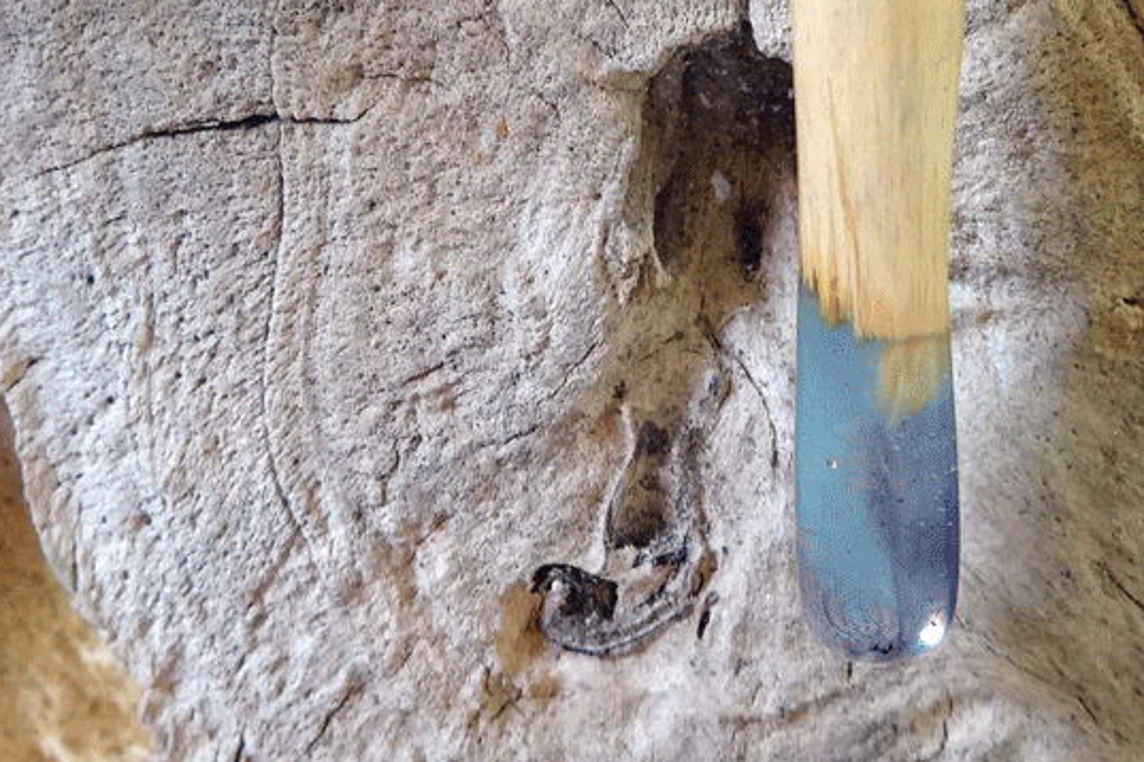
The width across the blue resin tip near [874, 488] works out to 9mm.
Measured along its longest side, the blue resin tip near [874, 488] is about 21mm.
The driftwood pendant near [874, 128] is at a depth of 85mm.
